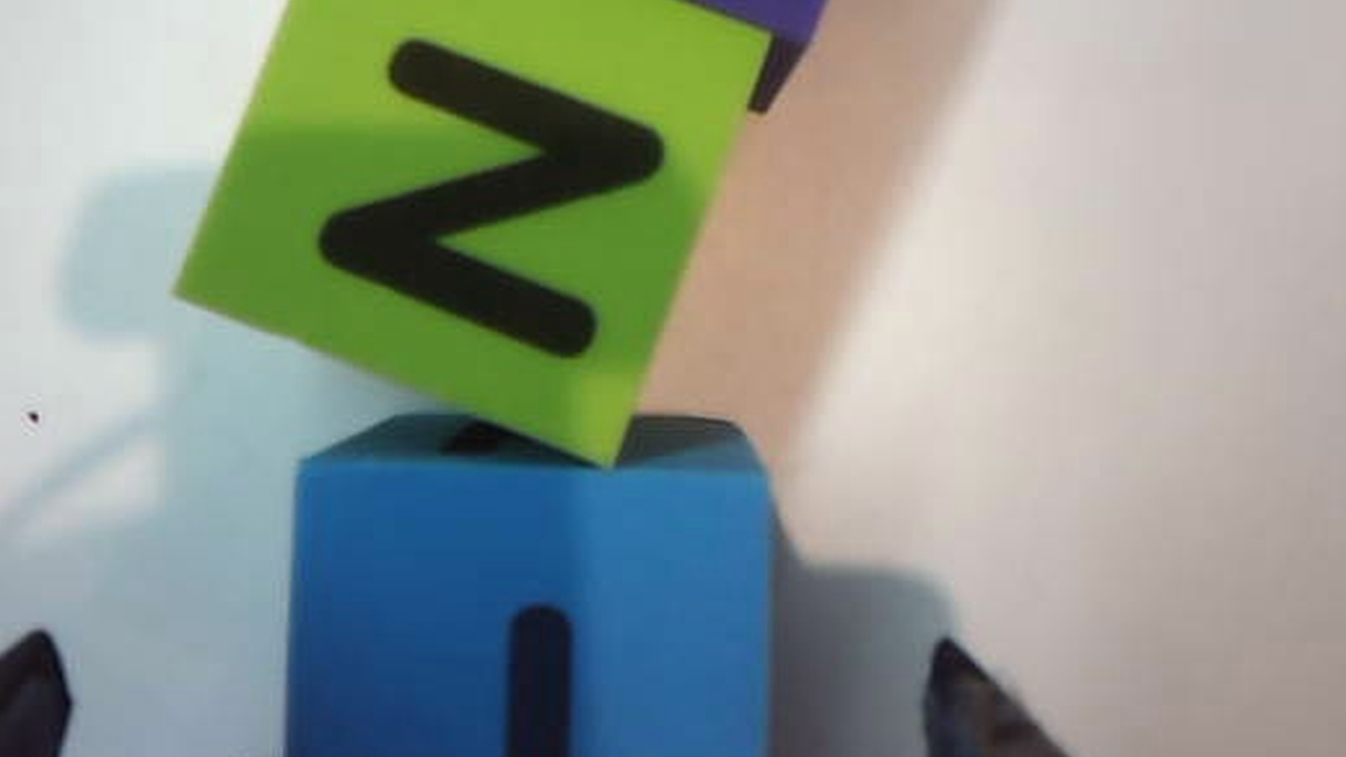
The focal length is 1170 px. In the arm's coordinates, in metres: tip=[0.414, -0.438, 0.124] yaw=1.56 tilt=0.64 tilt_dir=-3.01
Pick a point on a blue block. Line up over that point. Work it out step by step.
Blue block: at (532, 633)
Spot straight below the gripper: (536, 613)
Gap right in the picture ≈ -0.001 m
Gap up in the picture ≈ -0.002 m
Picture right, in the arm's axes = (cos(yaw), sin(yaw)) = (cos(1.56), sin(1.56)) = (0.011, 1.000)
Picture up, in the arm's axes = (-sin(yaw), cos(yaw)) = (-1.000, 0.011)
Move = gap right × picture right + gap up × picture up = -0.001 × (0.011, 1.000) + (-0.002) × (-1.000, 0.011) = (0.002, -0.001) m
Goal = tip + move = (0.414, -0.438) + (0.002, -0.001) = (0.416, -0.439) m
Distance to move = √(0.002² + (-0.001)²) = 0.002 m
Lined up before moving (within 0.02 m)? 0.002 < 0.02, so yes
